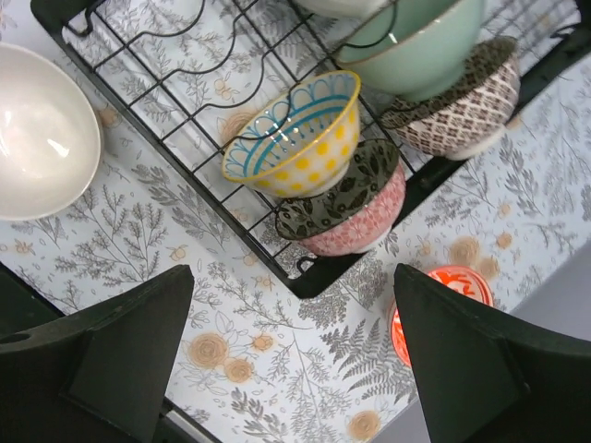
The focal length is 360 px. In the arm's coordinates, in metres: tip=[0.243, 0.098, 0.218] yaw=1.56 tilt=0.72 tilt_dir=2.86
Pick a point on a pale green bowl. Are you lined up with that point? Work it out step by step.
Pale green bowl: at (417, 62)
Spot straight below the gripper: (245, 207)
Error right in the image ≈ 0.112 m
Error up in the image ≈ 0.112 m
Image right, in the arm's axes = (cos(yaw), sin(yaw)) = (cos(1.56), sin(1.56)) = (0.011, 1.000)
Image up, in the arm's axes = (-sin(yaw), cos(yaw)) = (-1.000, 0.011)
Move = error right × image right + error up × image up = 0.112 × (0.011, 1.000) + 0.112 × (-1.000, 0.011) = (-0.111, 0.113) m
New position = tip + move = (0.243, 0.098) + (-0.111, 0.113) = (0.132, 0.211) m
Distance to move = √((-0.111)² + 0.113²) = 0.158 m
Lined up (within 0.02 m)? 0.158 ≥ 0.02, so no
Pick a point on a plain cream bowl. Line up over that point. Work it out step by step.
Plain cream bowl: at (50, 129)
Spot straight below the gripper: (245, 207)
Error right in the image ≈ -0.159 m
Error up in the image ≈ 0.070 m
Image right, in the arm's axes = (cos(yaw), sin(yaw)) = (cos(1.56), sin(1.56)) = (0.011, 1.000)
Image up, in the arm's axes = (-sin(yaw), cos(yaw)) = (-1.000, 0.011)
Move = error right × image right + error up × image up = -0.159 × (0.011, 1.000) + 0.070 × (-1.000, 0.011) = (-0.072, -0.158) m
New position = tip + move = (0.243, 0.098) + (-0.072, -0.158) = (0.171, -0.060) m
Distance to move = √((-0.072)² + (-0.158)²) = 0.174 m
Already lined up (within 0.02 m)? 0.174 ≥ 0.02, so no
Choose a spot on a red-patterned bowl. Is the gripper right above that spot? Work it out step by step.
Red-patterned bowl: at (460, 279)
Spot straight below the gripper: (245, 207)
Error right in the image ≈ 0.219 m
Error up in the image ≈ -0.078 m
Image right, in the arm's axes = (cos(yaw), sin(yaw)) = (cos(1.56), sin(1.56)) = (0.011, 1.000)
Image up, in the arm's axes = (-sin(yaw), cos(yaw)) = (-1.000, 0.011)
Move = error right × image right + error up × image up = 0.219 × (0.011, 1.000) + (-0.078) × (-1.000, 0.011) = (0.080, 0.218) m
New position = tip + move = (0.243, 0.098) + (0.080, 0.218) = (0.323, 0.316) m
Distance to move = √(0.080² + 0.218²) = 0.232 m
Lined up (within 0.02 m)? 0.232 ≥ 0.02, so no
